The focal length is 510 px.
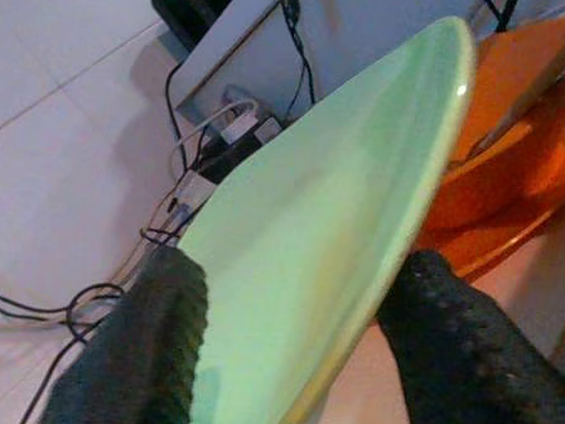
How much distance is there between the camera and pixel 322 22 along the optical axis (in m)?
0.546

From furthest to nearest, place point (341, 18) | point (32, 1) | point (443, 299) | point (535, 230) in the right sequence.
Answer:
point (32, 1) → point (341, 18) → point (535, 230) → point (443, 299)

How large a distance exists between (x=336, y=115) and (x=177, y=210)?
593 millimetres

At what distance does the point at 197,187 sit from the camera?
672 millimetres

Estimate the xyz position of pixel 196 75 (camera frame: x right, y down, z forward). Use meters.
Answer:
(-0.127, -0.199, 0.741)

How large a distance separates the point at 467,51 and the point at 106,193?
714 mm

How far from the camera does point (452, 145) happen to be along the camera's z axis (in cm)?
9.0

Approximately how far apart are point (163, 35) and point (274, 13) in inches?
12.84

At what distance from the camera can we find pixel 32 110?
720 millimetres

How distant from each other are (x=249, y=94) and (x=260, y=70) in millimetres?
60

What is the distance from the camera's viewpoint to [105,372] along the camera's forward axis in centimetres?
6.3

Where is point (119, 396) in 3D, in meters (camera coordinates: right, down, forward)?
(-0.020, 0.023, 0.060)

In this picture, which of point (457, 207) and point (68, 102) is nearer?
point (457, 207)

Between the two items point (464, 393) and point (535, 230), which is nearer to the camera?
point (464, 393)

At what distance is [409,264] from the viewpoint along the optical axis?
0.088 metres

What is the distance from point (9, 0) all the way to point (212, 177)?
0.407 meters

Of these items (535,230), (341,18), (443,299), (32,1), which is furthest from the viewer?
(32,1)

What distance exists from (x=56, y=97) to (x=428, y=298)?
774 millimetres

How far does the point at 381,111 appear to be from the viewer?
0.578ft

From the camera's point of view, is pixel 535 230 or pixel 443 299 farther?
pixel 535 230

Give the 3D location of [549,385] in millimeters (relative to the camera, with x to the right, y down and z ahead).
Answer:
(33, 22, 63)

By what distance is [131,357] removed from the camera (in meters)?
0.065

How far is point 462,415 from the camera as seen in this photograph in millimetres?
68
